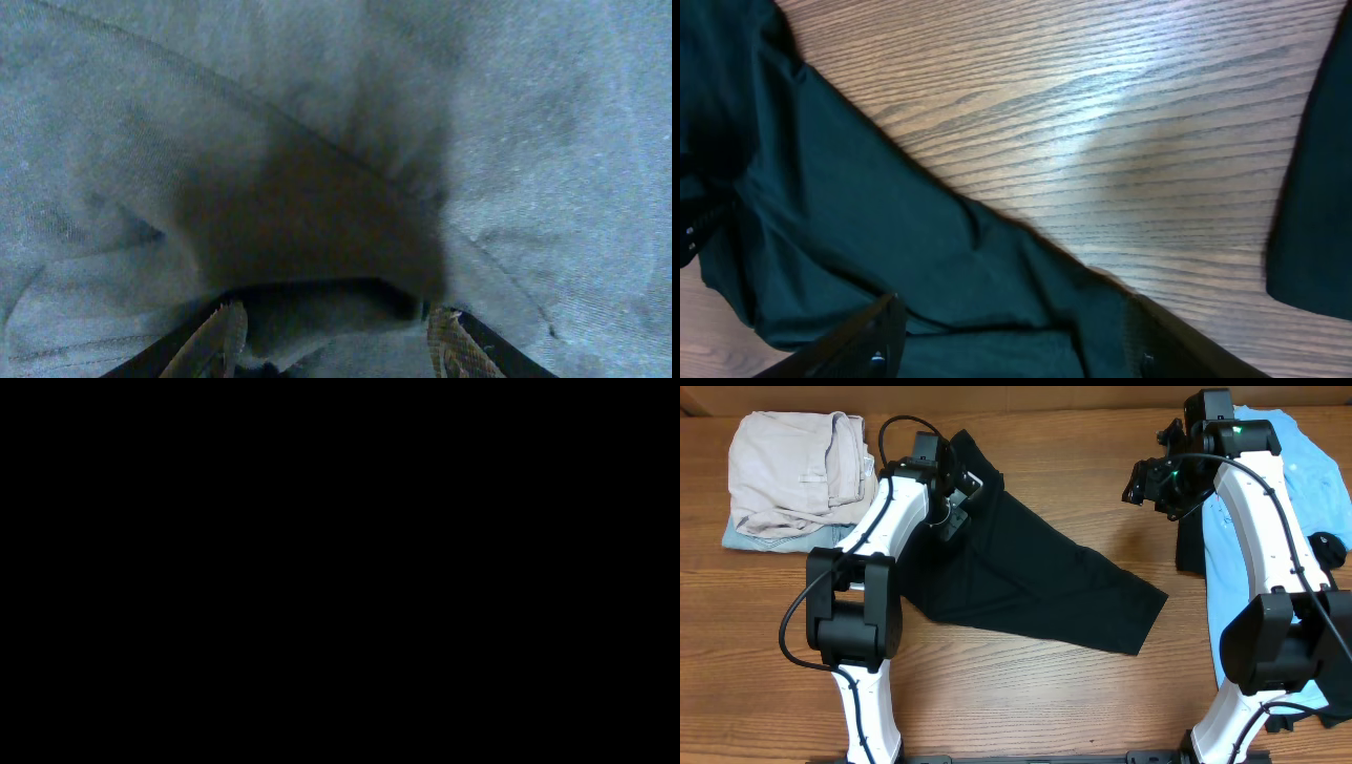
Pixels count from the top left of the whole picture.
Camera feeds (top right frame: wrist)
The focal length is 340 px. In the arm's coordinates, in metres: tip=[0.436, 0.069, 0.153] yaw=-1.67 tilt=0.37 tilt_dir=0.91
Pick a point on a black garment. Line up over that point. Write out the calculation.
Black garment: at (869, 220)
Spot straight below the gripper: (1085, 186)
Offset right in the picture ≈ -0.195 m
Offset up in the picture ≈ -0.047 m
Picture right, in the arm's axes = (cos(yaw), sin(yaw)) = (cos(-1.67), sin(-1.67)) = (-0.099, -0.995)
Picture up, in the arm's axes = (-sin(yaw), cos(yaw)) = (0.995, -0.099)
Move = offset right * picture right + offset up * picture up = -0.195 * (-0.099, -0.995) + (-0.047) * (0.995, -0.099) = (-0.027, 0.199) m
New position = tip + move = (0.436, 0.069) + (-0.027, 0.199) = (0.409, 0.268) m
Length of the move = sqrt((-0.027)^2 + 0.199^2) = 0.201 m
Lined up to begin with (within 0.02 m)? 0.201 >= 0.02, so no
